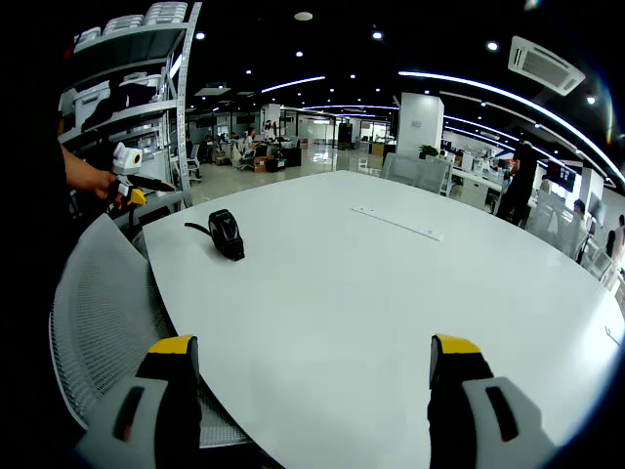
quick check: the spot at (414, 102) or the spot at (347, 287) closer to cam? It's the spot at (347, 287).
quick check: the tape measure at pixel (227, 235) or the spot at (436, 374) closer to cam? It's the spot at (436, 374).
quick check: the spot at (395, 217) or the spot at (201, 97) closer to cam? It's the spot at (395, 217).
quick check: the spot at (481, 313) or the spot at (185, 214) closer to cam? It's the spot at (481, 313).
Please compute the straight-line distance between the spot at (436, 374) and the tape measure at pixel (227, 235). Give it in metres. 0.392 m or so.
